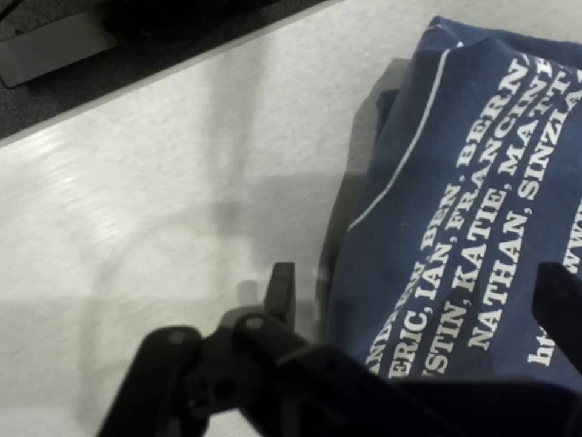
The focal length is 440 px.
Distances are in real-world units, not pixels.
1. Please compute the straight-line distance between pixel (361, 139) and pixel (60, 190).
0.128m.
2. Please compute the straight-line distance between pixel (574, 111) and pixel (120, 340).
0.216m.
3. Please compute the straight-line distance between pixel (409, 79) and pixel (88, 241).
0.145m.
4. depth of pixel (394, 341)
0.195m.
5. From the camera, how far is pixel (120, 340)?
0.205m.
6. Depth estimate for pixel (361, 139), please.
0.203m.
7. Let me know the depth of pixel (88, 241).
0.194m.
